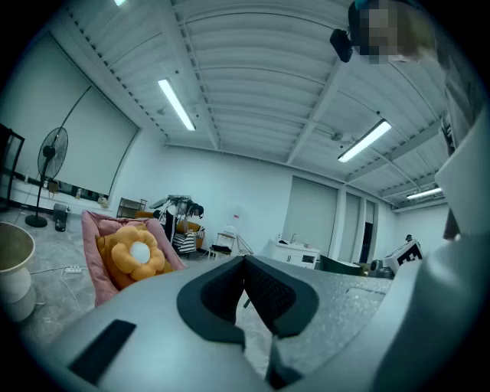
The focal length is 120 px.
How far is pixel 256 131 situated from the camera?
7.616 feet

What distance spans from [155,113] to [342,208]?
18.698ft

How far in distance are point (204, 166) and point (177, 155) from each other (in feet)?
3.410

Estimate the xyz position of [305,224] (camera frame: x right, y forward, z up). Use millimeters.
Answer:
(1586, 2796, -748)

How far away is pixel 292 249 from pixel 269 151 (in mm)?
2418

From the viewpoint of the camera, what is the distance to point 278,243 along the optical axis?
2.203 metres

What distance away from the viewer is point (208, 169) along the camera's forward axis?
306.8 centimetres

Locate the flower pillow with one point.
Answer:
(135, 253)

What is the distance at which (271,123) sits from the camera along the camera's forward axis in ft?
6.588

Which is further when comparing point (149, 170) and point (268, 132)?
point (149, 170)

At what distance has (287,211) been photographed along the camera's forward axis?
286.0 centimetres

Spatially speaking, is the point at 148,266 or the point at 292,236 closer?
the point at 148,266

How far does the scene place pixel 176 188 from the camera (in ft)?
9.728

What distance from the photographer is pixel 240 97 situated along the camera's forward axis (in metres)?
1.581

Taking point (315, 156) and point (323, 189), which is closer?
point (315, 156)

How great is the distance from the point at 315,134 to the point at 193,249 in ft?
10.752

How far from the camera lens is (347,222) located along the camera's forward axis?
281.8 centimetres

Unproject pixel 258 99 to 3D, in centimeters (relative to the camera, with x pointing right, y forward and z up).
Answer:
(22.8, 157.8, 158.7)
